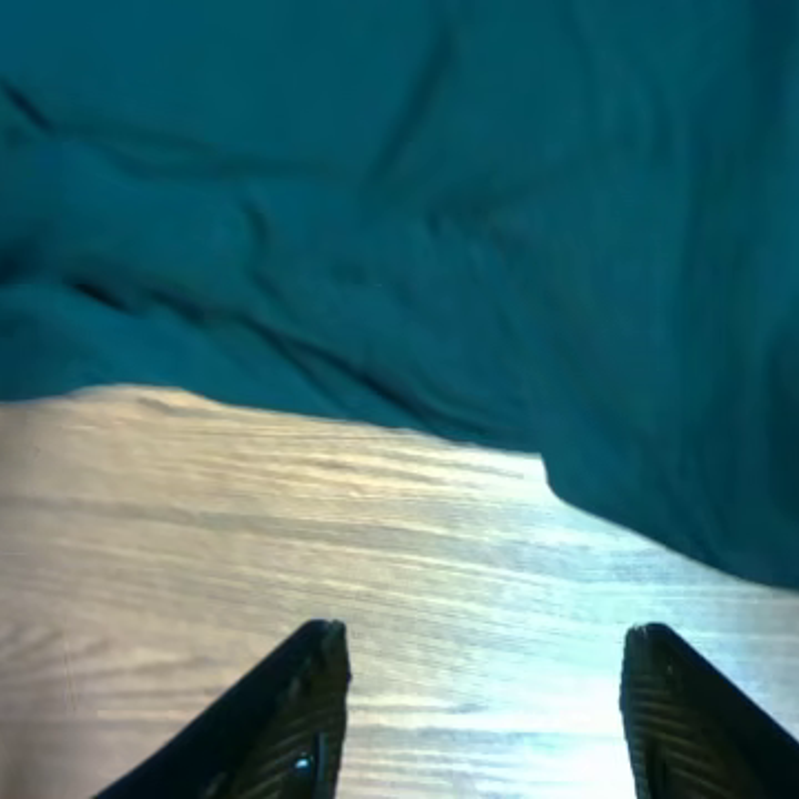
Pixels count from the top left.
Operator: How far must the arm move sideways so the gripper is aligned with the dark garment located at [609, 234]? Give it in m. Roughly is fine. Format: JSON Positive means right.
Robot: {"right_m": 0.06}
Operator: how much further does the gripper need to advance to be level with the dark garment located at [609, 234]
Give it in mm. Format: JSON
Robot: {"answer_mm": 251}
